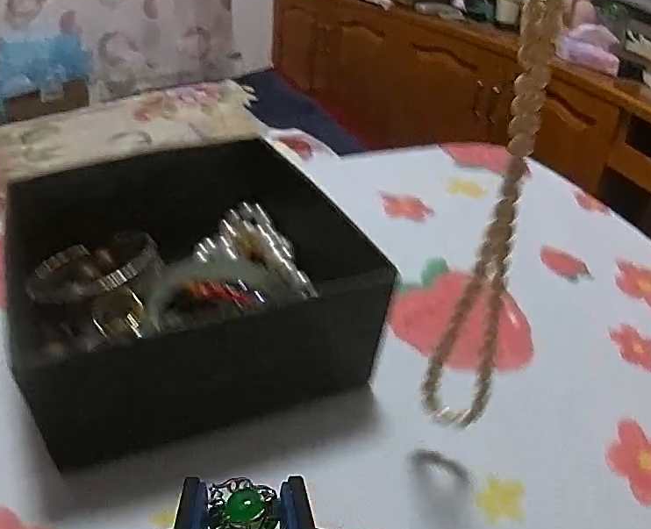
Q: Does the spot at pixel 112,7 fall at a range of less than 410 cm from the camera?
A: Yes.
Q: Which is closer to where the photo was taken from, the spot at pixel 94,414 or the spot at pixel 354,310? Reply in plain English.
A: That's the spot at pixel 94,414.
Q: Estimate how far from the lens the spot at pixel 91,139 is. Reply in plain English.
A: The camera is 110.2 cm from the spot at pixel 91,139.
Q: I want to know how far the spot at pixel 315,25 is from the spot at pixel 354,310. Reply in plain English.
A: Roughly 206.6 cm in a straight line.
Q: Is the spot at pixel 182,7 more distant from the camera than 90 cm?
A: Yes.
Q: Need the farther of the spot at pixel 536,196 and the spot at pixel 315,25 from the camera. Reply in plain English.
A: The spot at pixel 315,25 is the farther one.
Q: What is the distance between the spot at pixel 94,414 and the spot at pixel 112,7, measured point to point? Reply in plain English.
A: approx 204.4 cm
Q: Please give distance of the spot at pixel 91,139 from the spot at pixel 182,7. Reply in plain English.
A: Approximately 108.2 cm.
